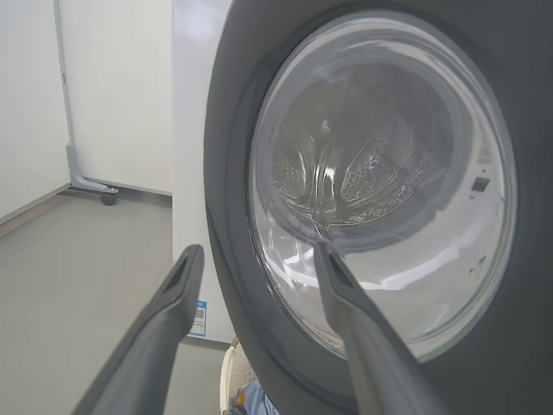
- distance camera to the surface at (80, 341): 0.477 meters
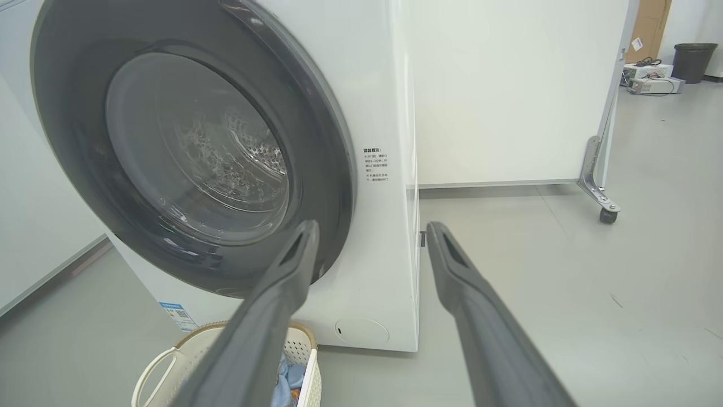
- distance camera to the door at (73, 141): 0.381 meters
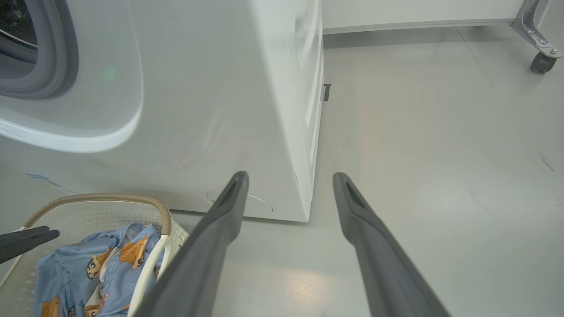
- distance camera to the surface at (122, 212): 0.360 meters
